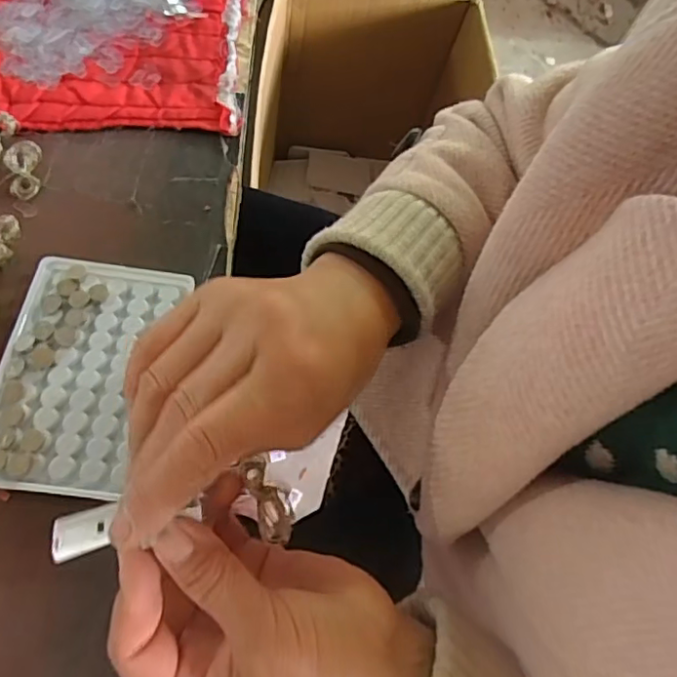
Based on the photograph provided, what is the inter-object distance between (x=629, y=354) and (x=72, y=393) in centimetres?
27.1

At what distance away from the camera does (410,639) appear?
0.27m

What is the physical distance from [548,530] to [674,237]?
0.427ft

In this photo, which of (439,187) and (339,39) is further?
(339,39)

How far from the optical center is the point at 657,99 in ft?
0.67

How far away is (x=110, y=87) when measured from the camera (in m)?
0.40

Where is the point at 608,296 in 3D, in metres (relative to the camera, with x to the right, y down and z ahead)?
(0.091, -0.017, 0.200)

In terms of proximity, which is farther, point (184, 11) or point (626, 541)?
point (184, 11)

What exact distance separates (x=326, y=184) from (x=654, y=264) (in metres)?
1.09

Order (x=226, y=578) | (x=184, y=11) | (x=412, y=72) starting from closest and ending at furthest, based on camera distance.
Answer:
(x=226, y=578), (x=184, y=11), (x=412, y=72)

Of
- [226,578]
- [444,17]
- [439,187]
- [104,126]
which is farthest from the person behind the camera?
[444,17]

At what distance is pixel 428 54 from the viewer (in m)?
0.95

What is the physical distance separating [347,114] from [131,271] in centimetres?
85.7

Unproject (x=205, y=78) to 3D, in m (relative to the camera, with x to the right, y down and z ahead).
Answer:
(-0.106, -0.207, 0.419)

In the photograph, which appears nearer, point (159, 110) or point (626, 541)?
point (626, 541)

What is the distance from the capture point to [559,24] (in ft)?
5.29

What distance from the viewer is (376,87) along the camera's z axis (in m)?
1.02

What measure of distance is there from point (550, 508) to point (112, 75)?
40.7 centimetres

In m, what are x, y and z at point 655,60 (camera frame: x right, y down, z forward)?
(0.116, -0.103, 0.201)

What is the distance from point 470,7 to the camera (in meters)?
0.84

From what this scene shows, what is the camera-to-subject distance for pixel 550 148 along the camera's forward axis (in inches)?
9.25

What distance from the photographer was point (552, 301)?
0.727 feet

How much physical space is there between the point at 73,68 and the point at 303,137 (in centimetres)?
76.6
